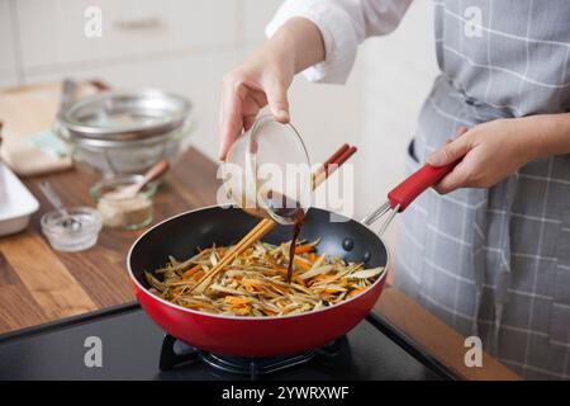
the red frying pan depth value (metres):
1.10
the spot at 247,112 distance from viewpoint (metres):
1.32
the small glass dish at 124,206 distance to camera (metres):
1.50
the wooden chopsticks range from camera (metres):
1.29
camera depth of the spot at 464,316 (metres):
1.52
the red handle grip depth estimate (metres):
1.25
